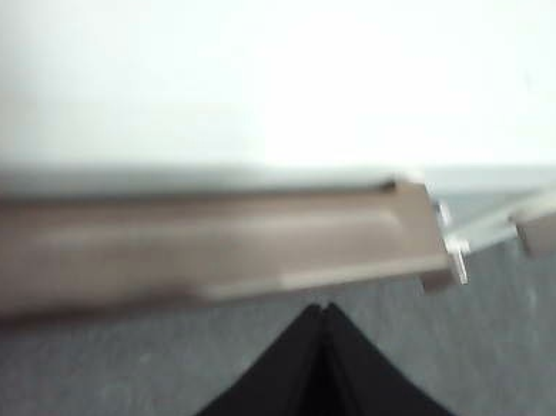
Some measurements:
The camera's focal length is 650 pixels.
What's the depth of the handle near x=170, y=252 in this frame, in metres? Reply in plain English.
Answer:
I'd say 0.14 meters.
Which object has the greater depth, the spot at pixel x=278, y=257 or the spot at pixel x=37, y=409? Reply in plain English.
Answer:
the spot at pixel x=37, y=409
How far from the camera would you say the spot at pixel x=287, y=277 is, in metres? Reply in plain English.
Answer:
It's roughly 0.16 meters from the lens.
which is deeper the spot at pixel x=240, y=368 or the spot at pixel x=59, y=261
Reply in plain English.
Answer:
The spot at pixel x=240, y=368, by depth.
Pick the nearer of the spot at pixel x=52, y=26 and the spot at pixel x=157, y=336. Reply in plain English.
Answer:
The spot at pixel x=52, y=26 is nearer.
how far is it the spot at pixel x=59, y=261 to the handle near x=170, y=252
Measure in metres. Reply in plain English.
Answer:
Estimated: 0.02 meters.
